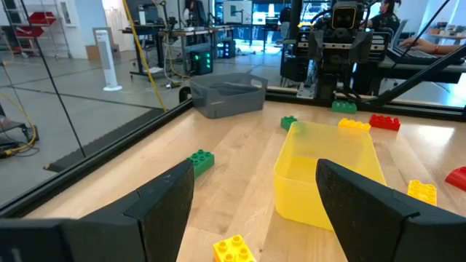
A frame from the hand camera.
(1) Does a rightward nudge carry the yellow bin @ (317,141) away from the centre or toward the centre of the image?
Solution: away from the centre
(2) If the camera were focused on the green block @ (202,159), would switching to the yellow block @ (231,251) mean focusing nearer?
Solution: yes
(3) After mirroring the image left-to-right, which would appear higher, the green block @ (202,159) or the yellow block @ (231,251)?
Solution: the green block
